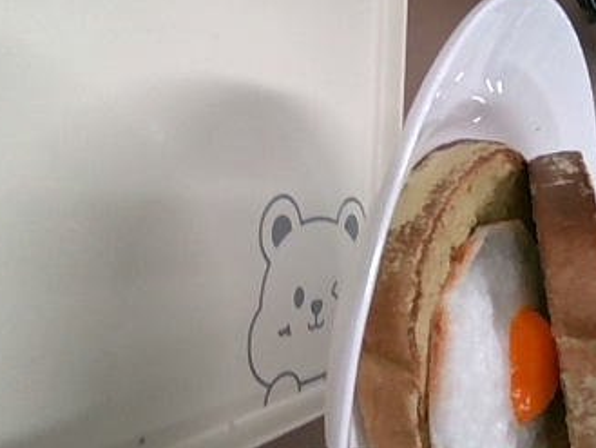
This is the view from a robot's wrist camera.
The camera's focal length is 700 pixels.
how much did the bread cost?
can't tell from a photo
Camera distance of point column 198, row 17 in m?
0.283 m
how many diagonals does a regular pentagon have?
a regular pentagon has five diagonals.
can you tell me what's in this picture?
a white dish holding pieces of bread with a fried egg between them, next to a pale surface with a winking cartoon bear drawn on it.
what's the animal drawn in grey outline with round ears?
a cartoon bear
